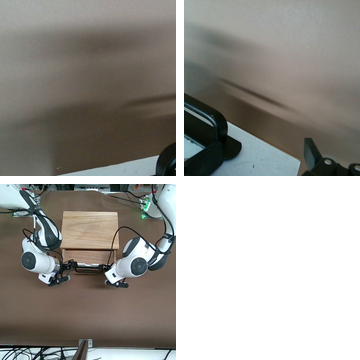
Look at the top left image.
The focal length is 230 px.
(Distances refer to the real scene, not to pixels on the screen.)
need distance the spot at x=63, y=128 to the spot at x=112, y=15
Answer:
14.6 cm
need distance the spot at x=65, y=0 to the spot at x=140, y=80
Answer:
12.6 cm
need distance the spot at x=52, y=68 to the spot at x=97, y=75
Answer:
5.1 cm
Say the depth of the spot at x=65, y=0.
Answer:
24.6 cm
